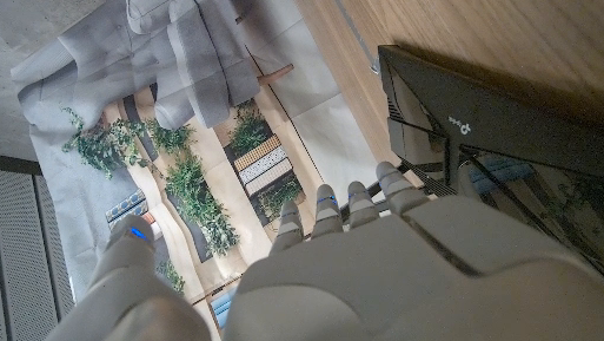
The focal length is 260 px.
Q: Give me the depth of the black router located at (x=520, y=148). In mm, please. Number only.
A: 151
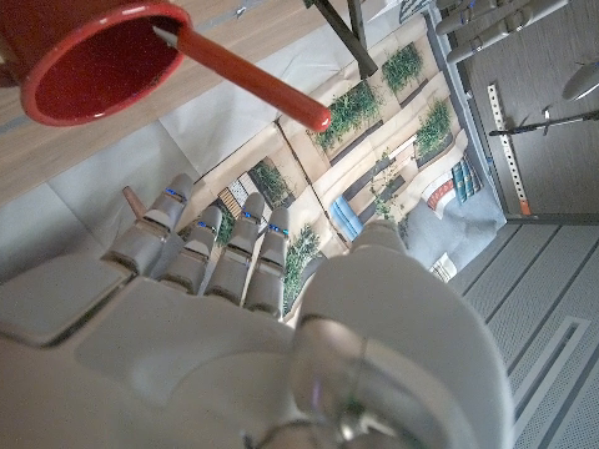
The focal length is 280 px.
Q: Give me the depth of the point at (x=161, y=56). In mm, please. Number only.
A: 161
